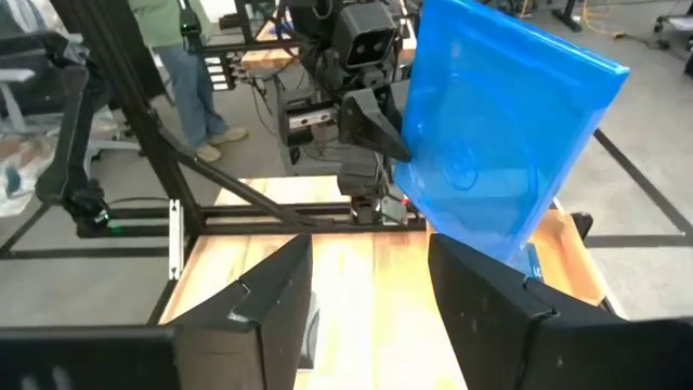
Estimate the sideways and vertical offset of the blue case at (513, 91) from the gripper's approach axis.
Right: 3.3 inches / up: 1.6 inches
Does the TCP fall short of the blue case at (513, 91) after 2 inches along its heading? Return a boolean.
True
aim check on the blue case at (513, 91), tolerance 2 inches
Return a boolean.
False
